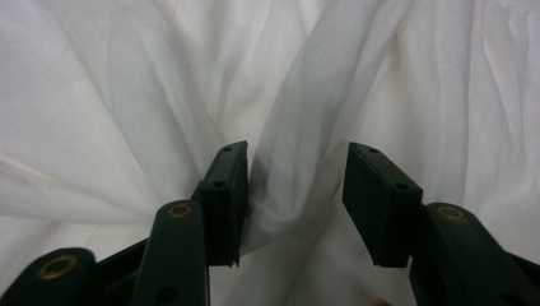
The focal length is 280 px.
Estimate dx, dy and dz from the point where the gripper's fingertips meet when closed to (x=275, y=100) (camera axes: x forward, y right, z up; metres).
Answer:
(0.029, -0.006, 0.033)

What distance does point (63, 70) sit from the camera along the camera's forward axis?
5.79 inches

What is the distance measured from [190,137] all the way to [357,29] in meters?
0.103

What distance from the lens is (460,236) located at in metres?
0.061

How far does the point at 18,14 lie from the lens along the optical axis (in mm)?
155

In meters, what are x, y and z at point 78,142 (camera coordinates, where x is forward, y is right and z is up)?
(0.128, -0.089, 0.005)

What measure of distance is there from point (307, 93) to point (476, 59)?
0.120 meters

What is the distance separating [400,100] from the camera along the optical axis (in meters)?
0.160

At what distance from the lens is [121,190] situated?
0.119 meters

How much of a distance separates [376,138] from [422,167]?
0.028 meters

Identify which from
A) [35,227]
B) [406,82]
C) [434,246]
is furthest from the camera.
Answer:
[406,82]

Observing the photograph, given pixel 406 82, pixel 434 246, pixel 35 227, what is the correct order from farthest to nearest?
pixel 406 82
pixel 35 227
pixel 434 246

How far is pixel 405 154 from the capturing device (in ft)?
0.477

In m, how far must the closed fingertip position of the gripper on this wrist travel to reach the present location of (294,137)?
0.022

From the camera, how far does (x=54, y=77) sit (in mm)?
145

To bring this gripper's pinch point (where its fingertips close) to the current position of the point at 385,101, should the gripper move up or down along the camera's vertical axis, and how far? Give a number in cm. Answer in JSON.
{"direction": "up", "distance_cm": 3.7}

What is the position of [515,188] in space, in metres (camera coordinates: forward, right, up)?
(0.147, 0.132, -0.019)

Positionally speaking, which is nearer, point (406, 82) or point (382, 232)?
point (382, 232)

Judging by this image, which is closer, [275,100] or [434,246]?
[434,246]

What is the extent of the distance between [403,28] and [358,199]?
0.127m

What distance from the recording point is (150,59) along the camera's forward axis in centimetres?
14.4

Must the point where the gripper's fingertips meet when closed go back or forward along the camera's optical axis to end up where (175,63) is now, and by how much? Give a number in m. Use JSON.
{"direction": "forward", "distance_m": 0.030}

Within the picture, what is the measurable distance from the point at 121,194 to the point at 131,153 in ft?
0.063

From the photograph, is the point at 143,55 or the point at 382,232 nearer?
the point at 382,232

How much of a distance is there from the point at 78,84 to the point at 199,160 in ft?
0.261

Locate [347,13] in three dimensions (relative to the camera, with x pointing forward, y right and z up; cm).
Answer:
(15.1, 4.2, 7.6)

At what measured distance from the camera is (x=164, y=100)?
13.4cm
